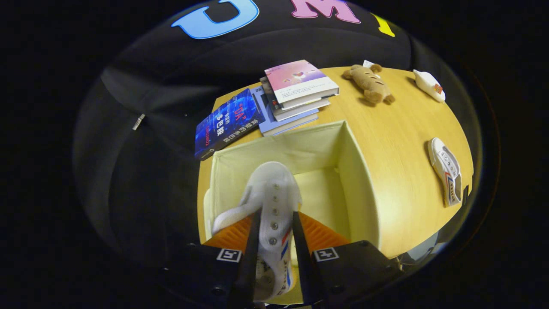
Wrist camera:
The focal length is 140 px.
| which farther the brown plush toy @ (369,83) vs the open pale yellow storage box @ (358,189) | brown plush toy |
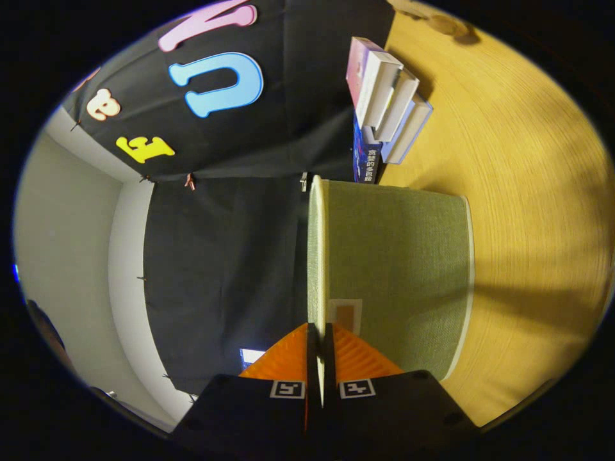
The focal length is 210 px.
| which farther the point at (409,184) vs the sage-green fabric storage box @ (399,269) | point at (409,184) |
